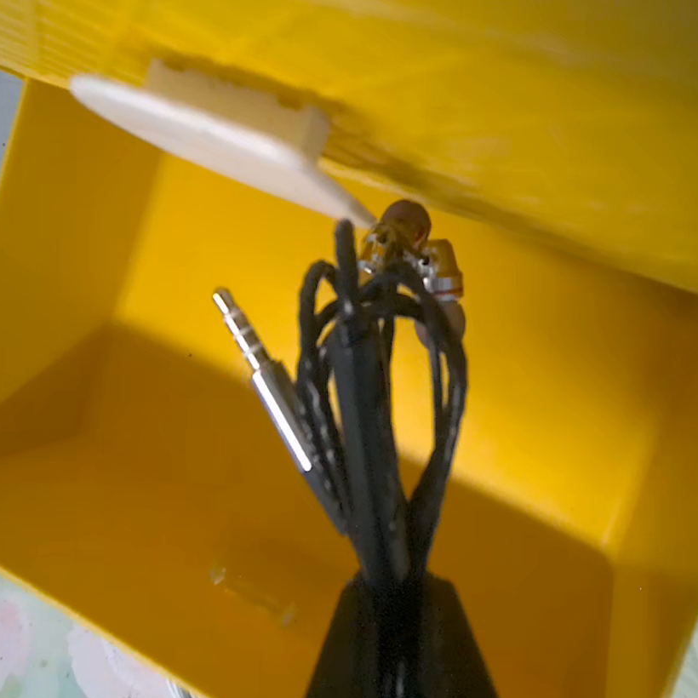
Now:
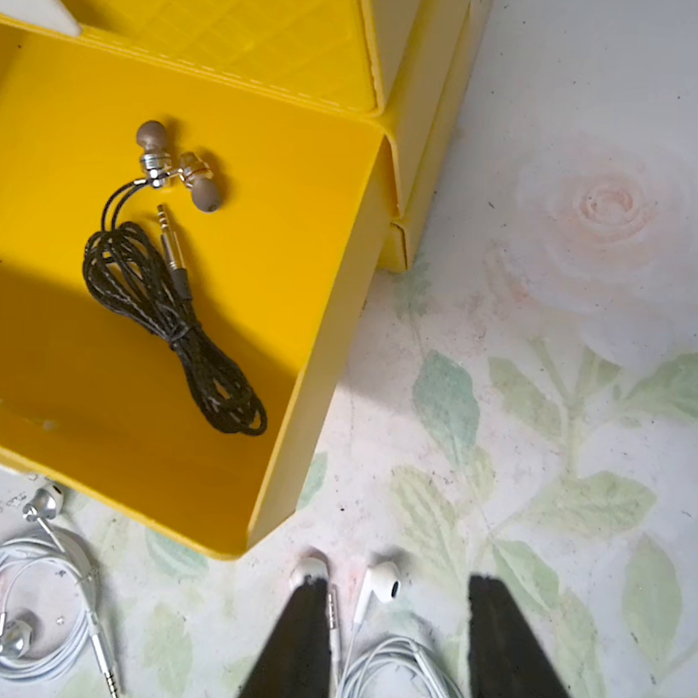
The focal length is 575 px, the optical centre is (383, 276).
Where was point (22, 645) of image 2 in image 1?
out of view
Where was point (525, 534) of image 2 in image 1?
out of view
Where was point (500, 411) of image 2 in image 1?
out of view
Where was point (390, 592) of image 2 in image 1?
out of view
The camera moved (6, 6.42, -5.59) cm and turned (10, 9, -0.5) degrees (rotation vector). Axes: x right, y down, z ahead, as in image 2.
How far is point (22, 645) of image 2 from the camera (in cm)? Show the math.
In image 1: out of view, so can't triangulate
Depth by eye ~ 27.0 cm
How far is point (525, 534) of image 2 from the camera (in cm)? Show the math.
In image 1: out of view, so can't triangulate
Depth by eye ~ 27.1 cm
